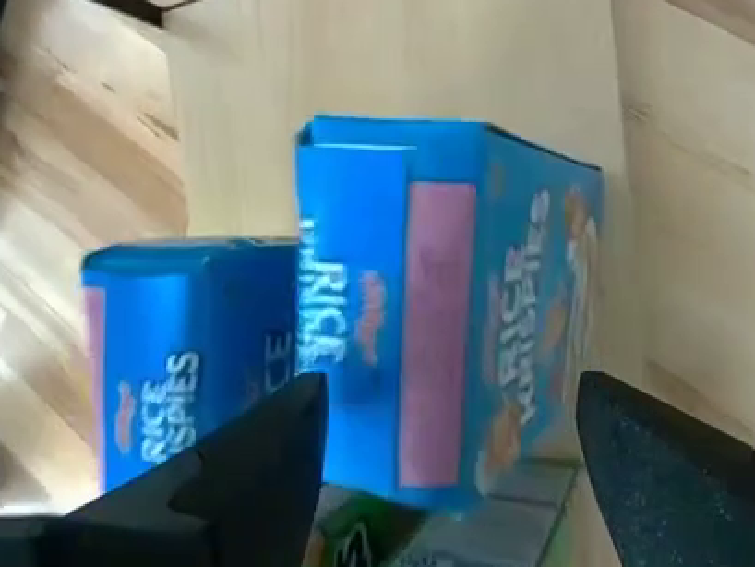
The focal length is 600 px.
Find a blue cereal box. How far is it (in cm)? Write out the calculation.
Pixel: (449, 211)
Edge pixels: (438, 507), (452, 121)
Span in the image = sqrt((452 - 438)^2 + (507 - 121)^2) = 386 px
Physical span: about 7.1 cm
Depth = focal length * physical span / span in the image = 600 * 7.1 / 386 = 11.0 cm
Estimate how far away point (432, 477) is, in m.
0.111
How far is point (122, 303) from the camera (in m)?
0.134
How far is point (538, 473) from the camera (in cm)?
21.6
